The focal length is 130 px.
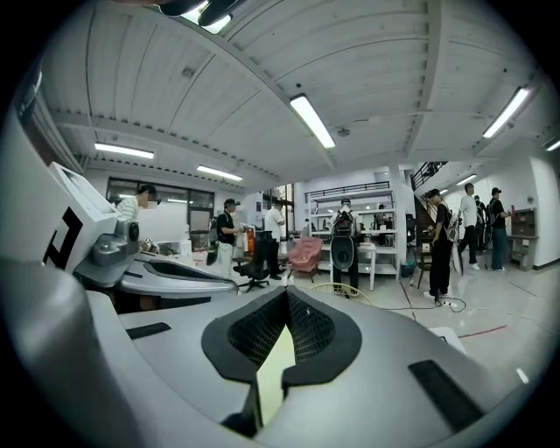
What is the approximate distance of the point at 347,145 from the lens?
235.2cm

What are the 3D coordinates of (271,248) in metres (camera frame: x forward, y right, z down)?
(2.096, -0.287, 0.368)

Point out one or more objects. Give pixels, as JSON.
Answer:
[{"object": "paper", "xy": [273, 375]}]

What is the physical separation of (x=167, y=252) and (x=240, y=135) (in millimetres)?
3619

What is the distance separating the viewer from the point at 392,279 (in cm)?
215.2

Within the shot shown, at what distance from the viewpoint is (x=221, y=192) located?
4.371 meters

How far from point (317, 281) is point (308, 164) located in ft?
9.252

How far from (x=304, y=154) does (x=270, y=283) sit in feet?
9.240

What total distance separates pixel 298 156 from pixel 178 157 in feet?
9.181

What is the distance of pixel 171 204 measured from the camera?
317.6 cm

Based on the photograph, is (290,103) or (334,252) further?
(334,252)

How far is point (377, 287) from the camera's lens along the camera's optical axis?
1.996 meters

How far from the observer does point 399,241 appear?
2378 millimetres

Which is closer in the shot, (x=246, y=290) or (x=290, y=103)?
(x=290, y=103)

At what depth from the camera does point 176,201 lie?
3.281 m

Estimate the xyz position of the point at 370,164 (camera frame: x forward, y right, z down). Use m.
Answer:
(2.774, 1.965, -1.511)

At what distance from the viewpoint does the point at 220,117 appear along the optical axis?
1.503 meters

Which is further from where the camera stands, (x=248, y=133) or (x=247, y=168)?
(x=247, y=168)
